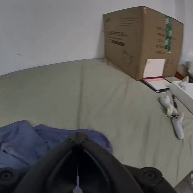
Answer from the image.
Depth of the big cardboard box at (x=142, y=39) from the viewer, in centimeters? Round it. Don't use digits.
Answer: fifty-five centimetres
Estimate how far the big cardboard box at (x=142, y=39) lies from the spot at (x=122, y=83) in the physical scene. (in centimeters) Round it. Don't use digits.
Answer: thirty-one centimetres
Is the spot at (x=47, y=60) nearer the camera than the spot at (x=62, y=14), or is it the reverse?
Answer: the spot at (x=62, y=14)
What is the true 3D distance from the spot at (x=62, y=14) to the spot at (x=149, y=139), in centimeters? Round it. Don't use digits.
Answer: one hundred fourteen centimetres
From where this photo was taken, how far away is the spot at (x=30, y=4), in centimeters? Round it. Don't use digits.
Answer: fifty-six centimetres
